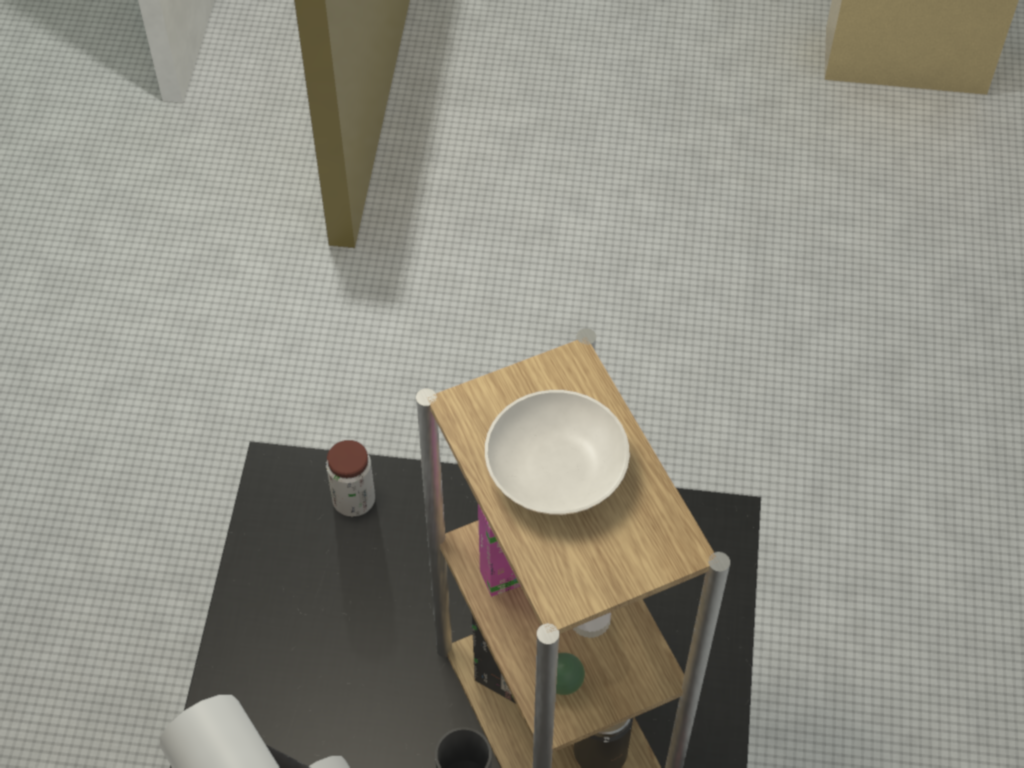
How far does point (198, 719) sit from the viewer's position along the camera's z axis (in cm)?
177.5

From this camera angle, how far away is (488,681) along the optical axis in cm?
231.5

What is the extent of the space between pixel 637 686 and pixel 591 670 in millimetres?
57

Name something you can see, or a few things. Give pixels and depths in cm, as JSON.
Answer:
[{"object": "bowl", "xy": [557, 452], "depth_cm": 180.2}]

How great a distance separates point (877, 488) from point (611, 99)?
1.143m

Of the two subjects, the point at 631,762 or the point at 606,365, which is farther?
the point at 606,365

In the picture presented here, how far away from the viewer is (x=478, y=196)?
3800mm

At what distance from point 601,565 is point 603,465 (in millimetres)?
112

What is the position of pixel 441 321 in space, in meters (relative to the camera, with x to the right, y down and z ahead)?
(-0.148, -0.131, 3.613)

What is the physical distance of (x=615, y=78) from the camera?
3.996 meters

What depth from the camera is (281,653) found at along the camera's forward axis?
7.799 feet

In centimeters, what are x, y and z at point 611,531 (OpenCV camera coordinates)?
(10.2, 15.0, 175.5)

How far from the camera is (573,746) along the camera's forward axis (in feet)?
7.515

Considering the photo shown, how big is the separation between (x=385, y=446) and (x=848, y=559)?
934 millimetres

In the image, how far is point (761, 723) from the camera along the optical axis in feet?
10.235

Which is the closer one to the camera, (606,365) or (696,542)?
(696,542)

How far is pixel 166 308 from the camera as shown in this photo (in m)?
3.630

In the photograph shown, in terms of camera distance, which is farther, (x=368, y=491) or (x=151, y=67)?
(x=151, y=67)
